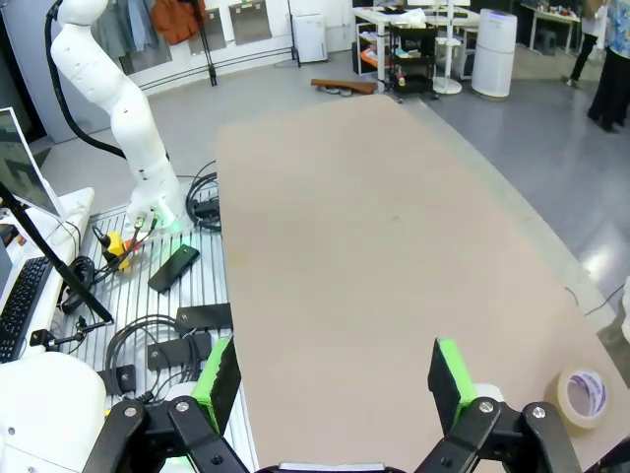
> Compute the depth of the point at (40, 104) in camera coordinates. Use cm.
314.4 cm
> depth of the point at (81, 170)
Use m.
2.847 m
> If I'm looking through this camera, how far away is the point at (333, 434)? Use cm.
44.6 cm
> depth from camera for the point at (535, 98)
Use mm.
3094 mm
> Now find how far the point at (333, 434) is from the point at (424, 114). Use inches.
113.6 in
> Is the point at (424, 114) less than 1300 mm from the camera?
nope
